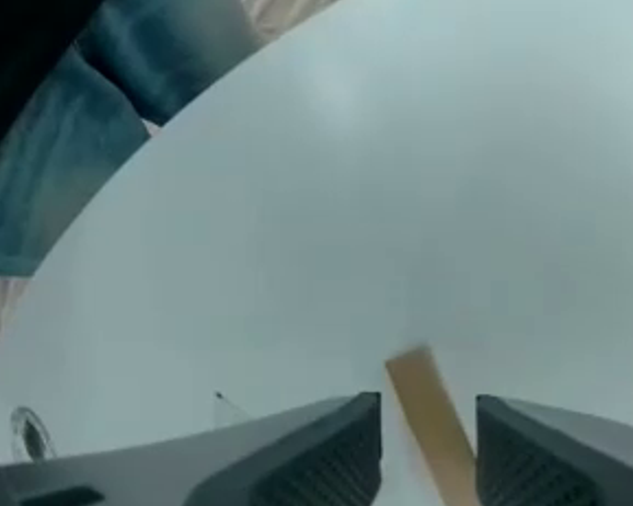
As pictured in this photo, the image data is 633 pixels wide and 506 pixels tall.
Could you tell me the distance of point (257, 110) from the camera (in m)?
0.19

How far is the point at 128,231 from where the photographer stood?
7.97 inches

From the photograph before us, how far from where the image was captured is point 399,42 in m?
0.17

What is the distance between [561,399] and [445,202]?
0.11m

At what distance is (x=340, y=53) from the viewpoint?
7.14 inches

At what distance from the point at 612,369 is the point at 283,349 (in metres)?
0.15

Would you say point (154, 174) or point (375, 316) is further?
point (154, 174)

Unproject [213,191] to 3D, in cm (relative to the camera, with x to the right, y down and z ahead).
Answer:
(-5.7, -3.3, 18.6)

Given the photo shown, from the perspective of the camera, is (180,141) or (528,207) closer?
(528,207)

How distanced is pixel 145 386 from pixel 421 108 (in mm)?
211

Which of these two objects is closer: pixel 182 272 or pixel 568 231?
pixel 568 231

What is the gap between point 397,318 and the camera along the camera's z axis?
14.2cm

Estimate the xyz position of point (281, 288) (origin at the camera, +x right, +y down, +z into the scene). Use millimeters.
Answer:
(-17, 17, 163)

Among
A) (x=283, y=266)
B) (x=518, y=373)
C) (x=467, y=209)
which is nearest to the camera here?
(x=518, y=373)

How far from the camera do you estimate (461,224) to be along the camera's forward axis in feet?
0.46

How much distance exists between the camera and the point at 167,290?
7.25 inches

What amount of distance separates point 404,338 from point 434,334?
0.01 m

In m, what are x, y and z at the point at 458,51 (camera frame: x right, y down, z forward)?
(0.076, -0.118, 0.158)

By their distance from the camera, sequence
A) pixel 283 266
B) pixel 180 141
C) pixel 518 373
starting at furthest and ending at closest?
1. pixel 180 141
2. pixel 283 266
3. pixel 518 373

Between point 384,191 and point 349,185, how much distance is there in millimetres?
18

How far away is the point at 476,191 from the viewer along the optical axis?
141mm

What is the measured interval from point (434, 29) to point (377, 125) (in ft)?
0.26

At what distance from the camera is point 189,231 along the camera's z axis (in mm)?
186
